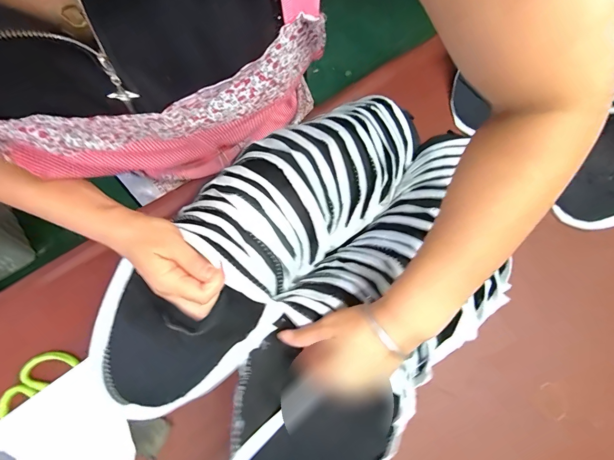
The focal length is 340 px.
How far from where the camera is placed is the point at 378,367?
33.6cm

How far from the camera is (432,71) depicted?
70.7 centimetres

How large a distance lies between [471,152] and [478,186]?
0.032 meters

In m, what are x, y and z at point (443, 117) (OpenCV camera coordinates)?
(0.281, -0.233, 0.698)

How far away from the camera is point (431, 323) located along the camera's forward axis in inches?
11.61

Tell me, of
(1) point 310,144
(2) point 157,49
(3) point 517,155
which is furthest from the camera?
(1) point 310,144

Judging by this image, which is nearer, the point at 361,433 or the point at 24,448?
the point at 361,433

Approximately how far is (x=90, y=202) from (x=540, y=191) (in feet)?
1.369

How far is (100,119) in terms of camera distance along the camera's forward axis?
227mm

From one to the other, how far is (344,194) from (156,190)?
0.380m

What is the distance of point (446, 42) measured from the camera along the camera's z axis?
0.760ft

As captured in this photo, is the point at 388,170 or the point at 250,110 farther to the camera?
the point at 388,170

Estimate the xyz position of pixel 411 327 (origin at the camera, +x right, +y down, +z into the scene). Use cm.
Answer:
(9.4, 8.8, 30.4)

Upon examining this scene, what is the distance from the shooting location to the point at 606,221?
0.579 m

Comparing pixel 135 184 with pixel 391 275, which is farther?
pixel 135 184

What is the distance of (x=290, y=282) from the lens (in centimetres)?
42.8

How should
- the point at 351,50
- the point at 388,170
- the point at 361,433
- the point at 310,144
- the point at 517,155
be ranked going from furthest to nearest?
the point at 351,50 → the point at 388,170 → the point at 310,144 → the point at 361,433 → the point at 517,155

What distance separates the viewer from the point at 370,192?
1.569 feet

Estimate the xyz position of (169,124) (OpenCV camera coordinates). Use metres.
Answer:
(-0.101, -0.078, 0.249)

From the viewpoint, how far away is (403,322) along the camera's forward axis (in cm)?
30.8

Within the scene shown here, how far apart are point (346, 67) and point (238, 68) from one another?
1.535m

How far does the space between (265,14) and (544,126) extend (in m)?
0.196

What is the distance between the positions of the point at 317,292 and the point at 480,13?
0.955ft
